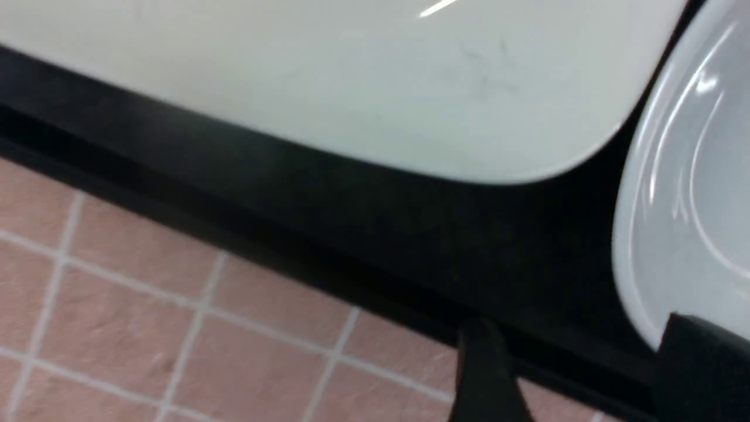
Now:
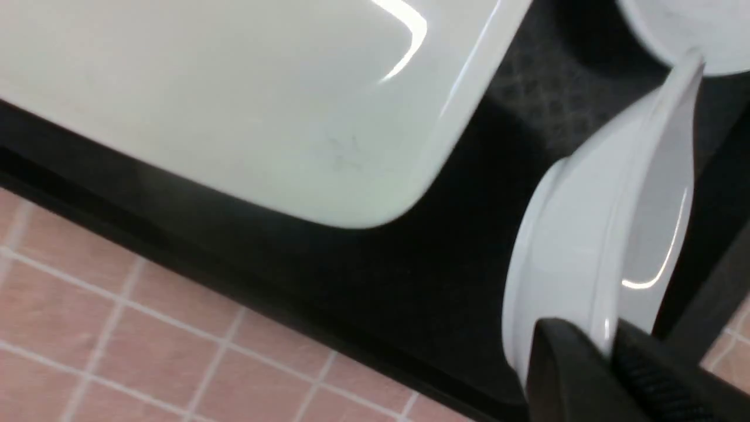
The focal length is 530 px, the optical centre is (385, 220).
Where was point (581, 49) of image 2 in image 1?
out of view
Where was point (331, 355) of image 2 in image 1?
hidden
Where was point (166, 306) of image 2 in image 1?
[256, 313]
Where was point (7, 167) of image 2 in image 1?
[43, 143]
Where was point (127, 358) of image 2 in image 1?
[214, 382]
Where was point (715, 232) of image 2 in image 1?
out of view
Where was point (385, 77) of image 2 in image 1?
out of view
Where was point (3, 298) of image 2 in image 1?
[58, 314]
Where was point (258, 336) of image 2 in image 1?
[375, 345]
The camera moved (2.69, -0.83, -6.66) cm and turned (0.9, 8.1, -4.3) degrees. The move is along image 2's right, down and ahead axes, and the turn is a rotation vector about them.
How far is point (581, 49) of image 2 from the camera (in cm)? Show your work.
Same point in image 1: out of view, so can't triangulate
Depth by eye ≈ 24.6 cm
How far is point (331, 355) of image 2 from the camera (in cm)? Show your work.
Same point in image 1: hidden, so can't triangulate
Depth by eye ≈ 26.7 cm
